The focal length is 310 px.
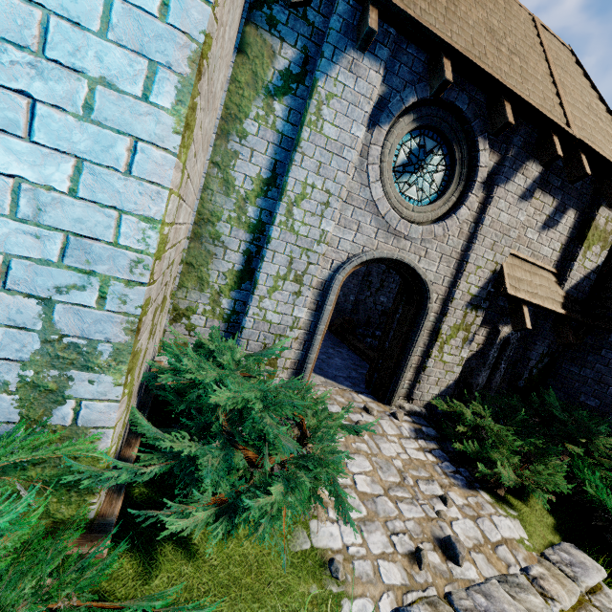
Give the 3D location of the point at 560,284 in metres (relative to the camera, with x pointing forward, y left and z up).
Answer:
(7.00, -5.83, 0.49)

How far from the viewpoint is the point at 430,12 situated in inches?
181

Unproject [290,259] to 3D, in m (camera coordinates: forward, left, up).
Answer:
(4.87, 0.25, 0.74)

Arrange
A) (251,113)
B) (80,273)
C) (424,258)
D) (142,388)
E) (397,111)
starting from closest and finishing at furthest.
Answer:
(80,273) < (142,388) < (251,113) < (397,111) < (424,258)

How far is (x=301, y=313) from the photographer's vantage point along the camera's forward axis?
203 inches

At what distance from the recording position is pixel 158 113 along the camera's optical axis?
5.25 feet

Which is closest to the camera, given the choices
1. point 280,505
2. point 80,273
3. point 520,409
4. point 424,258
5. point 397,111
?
point 80,273

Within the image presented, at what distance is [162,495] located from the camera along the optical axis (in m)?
2.79

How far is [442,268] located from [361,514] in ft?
14.6

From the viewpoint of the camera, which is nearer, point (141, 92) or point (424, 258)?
point (141, 92)

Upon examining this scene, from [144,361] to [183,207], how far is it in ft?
4.68

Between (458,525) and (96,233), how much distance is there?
5.00 metres

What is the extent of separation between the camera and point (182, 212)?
263 centimetres

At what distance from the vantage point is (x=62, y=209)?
5.18 ft

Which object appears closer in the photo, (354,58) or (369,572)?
(369,572)

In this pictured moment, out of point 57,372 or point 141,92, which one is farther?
point 57,372

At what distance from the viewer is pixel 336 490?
256cm

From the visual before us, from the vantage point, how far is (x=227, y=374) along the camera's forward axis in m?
2.98

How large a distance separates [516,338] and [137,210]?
7938mm

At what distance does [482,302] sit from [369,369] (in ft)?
9.35

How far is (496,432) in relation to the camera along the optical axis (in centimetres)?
542

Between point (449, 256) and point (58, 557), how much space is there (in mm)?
6428

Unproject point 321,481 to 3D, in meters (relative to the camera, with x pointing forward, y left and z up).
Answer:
(2.57, -0.13, -1.48)
